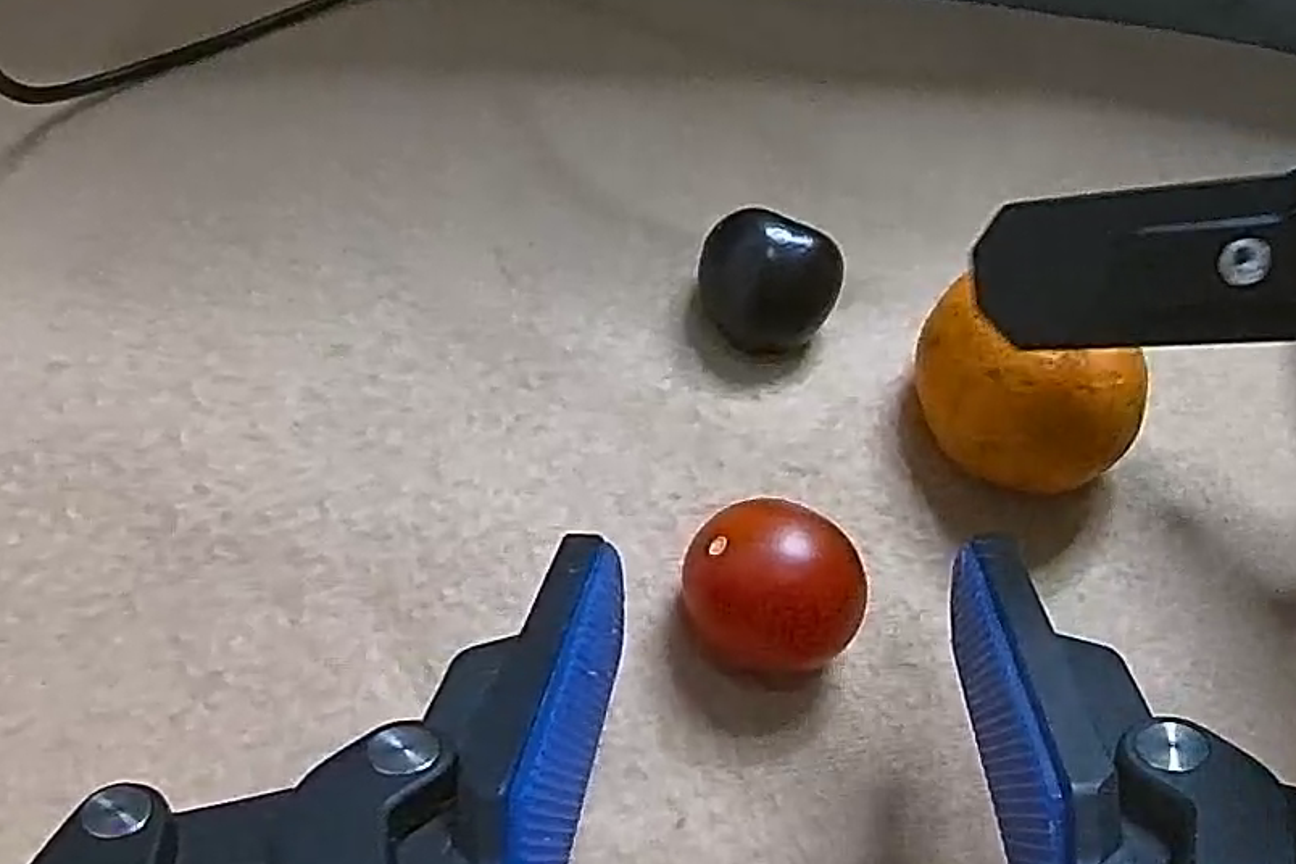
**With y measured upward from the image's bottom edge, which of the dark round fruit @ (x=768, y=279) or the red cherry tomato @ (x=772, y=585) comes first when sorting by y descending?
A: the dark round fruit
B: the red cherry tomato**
A

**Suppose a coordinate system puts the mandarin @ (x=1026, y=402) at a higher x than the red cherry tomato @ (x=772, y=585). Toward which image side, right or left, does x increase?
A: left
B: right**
B

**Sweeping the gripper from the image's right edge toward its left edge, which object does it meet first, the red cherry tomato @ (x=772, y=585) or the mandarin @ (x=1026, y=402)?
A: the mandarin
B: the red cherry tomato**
A

